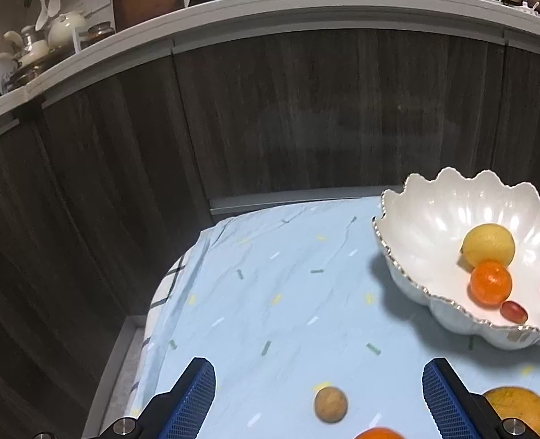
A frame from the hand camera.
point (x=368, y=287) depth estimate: 12.7 in
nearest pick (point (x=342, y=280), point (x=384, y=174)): Point (x=342, y=280)
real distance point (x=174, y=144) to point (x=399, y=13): 18.4 in
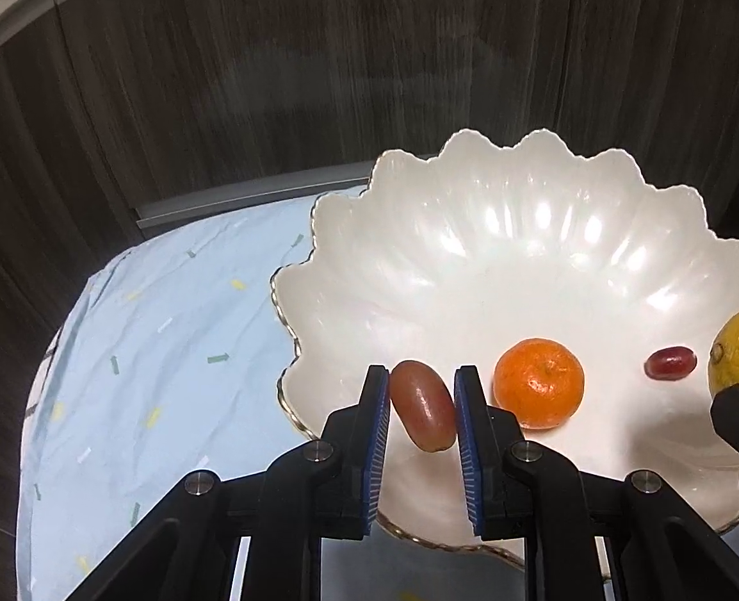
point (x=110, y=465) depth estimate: 7.6 in
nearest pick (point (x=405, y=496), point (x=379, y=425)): Point (x=379, y=425)
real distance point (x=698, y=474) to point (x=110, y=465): 12.8 in
